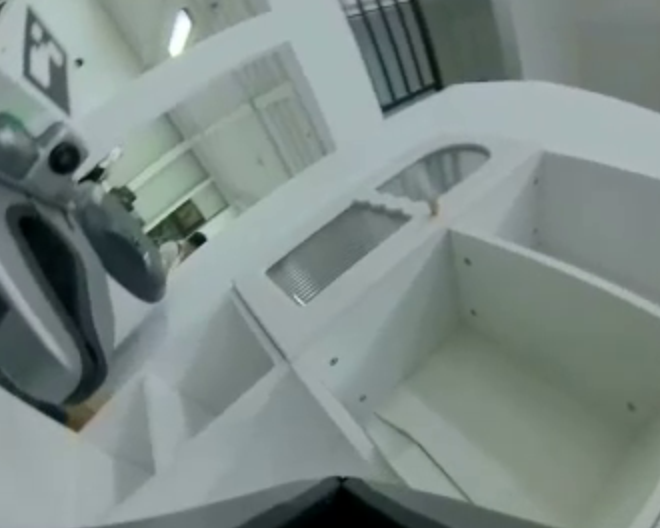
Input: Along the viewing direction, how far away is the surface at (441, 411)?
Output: About 18.3 inches.
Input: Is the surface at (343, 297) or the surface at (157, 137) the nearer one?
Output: The surface at (343, 297) is closer to the camera.
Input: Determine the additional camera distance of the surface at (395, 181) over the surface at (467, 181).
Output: The gap is 5.2 inches.
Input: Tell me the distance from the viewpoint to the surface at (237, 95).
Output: It's roughly 113.7 inches from the lens.
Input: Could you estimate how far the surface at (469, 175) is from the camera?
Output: About 22.2 inches.
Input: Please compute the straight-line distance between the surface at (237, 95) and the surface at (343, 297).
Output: Just about 124.6 inches.
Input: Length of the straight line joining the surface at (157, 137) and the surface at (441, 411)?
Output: Roughly 232.4 inches in a straight line.
